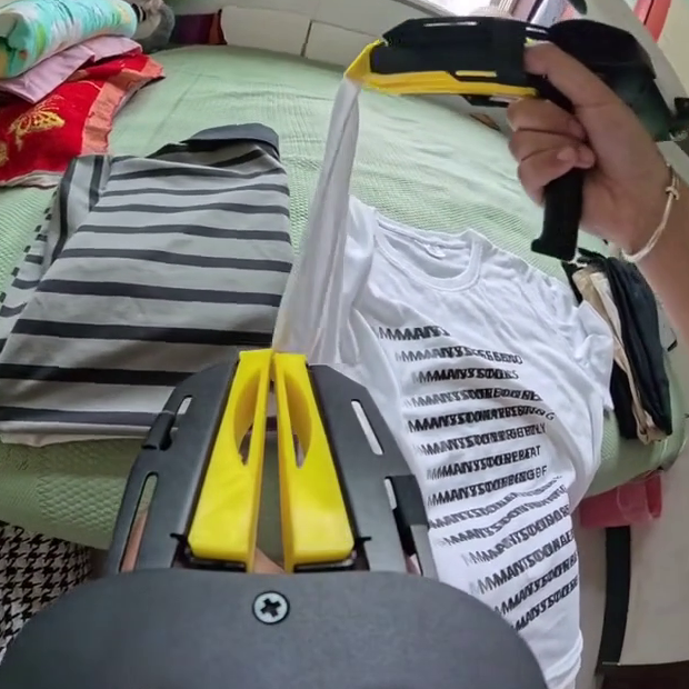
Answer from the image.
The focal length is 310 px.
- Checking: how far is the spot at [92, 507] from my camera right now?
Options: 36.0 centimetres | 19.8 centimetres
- 19.8 centimetres
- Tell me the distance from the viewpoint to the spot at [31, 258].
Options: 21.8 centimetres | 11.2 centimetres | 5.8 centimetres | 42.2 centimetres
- 21.8 centimetres
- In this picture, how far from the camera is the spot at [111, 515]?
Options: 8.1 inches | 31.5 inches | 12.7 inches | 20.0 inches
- 8.1 inches
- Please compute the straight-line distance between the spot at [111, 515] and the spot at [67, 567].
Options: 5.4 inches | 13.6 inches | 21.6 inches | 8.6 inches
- 13.6 inches
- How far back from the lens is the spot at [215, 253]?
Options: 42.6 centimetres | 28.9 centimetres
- 28.9 centimetres
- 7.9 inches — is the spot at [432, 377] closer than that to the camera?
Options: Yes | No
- No
